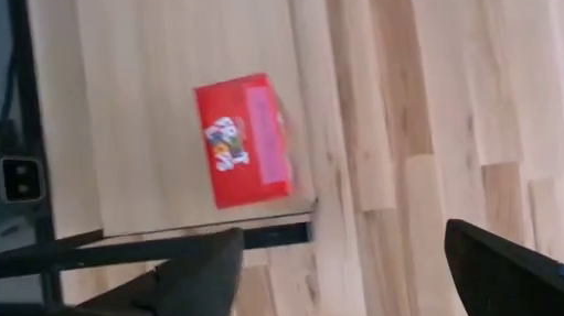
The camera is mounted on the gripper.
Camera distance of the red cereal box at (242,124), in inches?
8 in
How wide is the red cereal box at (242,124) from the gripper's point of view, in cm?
4 cm
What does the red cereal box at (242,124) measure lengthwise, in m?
0.07 m
